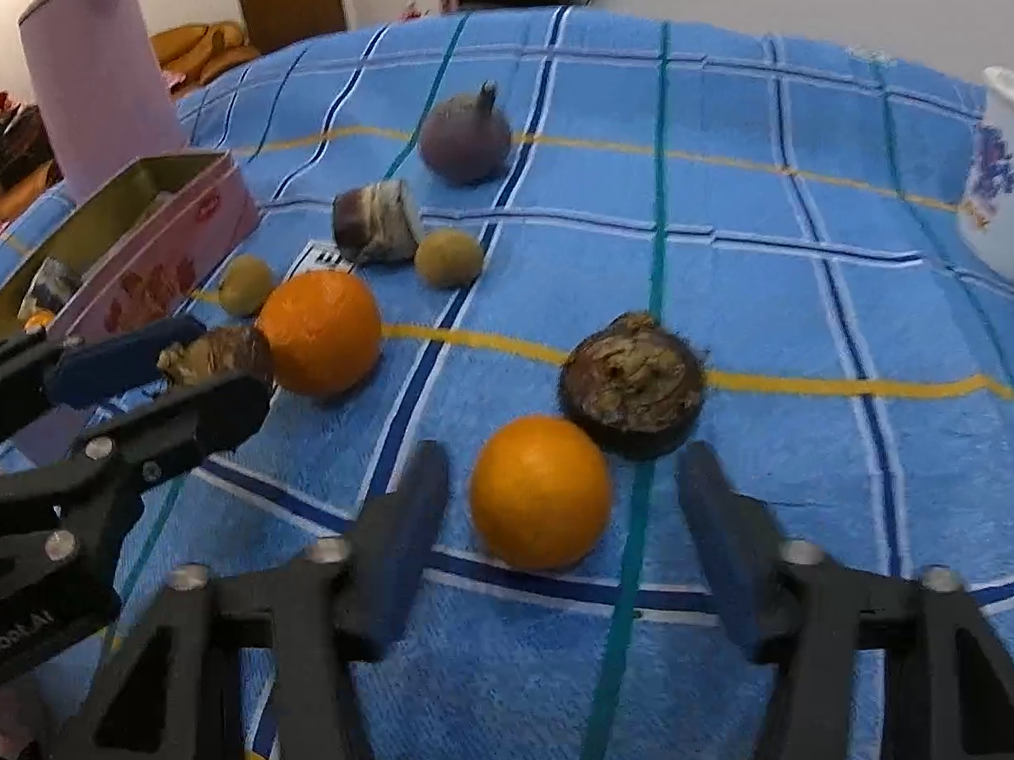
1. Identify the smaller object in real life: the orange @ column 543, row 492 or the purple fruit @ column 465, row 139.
orange
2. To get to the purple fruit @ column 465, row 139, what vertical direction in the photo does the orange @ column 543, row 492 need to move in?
up
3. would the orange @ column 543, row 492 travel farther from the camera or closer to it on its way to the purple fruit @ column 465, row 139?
farther
